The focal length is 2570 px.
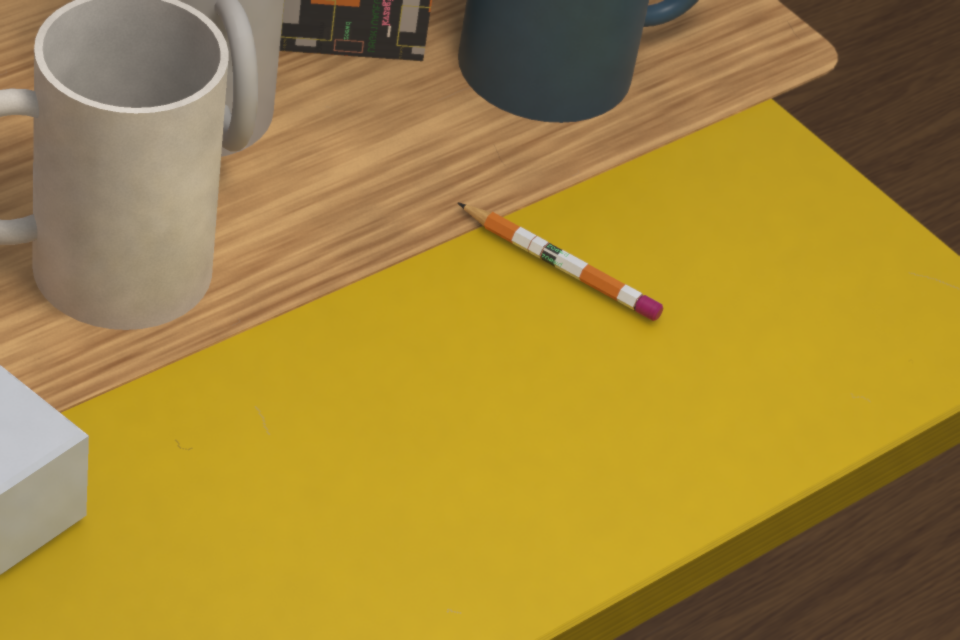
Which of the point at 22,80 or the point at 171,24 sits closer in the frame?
the point at 171,24

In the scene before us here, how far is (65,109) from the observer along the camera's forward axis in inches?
37.29

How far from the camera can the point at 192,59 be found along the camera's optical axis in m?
1.000

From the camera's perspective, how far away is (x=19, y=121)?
109.8 cm

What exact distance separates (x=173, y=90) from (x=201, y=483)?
0.161 m

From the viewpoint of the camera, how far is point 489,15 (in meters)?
1.119

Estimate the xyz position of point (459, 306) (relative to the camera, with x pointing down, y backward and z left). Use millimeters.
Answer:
(-6, -1053, 8)

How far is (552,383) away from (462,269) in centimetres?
7.1

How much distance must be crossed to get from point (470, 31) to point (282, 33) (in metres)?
0.084

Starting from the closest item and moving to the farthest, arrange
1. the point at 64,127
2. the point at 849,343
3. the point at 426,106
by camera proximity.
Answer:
1. the point at 64,127
2. the point at 849,343
3. the point at 426,106

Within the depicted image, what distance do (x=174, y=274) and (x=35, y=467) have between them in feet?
0.433

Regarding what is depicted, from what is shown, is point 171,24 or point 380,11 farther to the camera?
point 380,11

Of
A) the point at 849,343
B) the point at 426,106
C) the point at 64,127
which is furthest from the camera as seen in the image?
the point at 426,106

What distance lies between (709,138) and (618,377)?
0.162m

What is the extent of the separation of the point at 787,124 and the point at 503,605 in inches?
12.63

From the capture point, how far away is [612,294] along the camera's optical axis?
1062 mm

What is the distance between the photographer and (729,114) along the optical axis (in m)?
1.162

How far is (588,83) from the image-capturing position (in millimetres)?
1131

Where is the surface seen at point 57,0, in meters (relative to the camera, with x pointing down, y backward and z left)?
(-0.144, -1.159, 0.190)

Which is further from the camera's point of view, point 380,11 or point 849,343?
point 380,11

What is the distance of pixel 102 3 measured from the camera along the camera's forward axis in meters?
0.987

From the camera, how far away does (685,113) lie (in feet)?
3.801

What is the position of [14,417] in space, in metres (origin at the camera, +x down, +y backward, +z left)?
(0.035, -0.914, 0.165)
